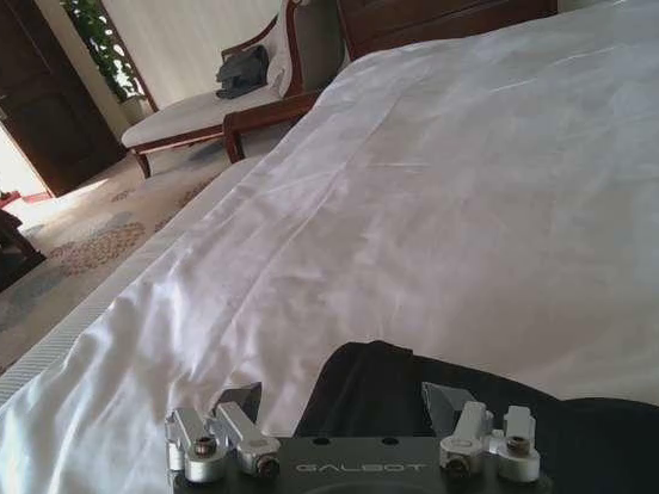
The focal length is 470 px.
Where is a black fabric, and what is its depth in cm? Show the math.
Pixel: (240, 74)
Opposite edges: (221, 82), (267, 62)
Apparent span = √((267 − 221)² + (82 − 62)²) = 50 px
Physical span ≈ 35.3 cm
Distance = focal length × physical span ÷ apparent span = 470 × 35.3 ÷ 50 = 331.8 cm
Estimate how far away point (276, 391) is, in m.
0.428
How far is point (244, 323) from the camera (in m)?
0.512
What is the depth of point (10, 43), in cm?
395.1
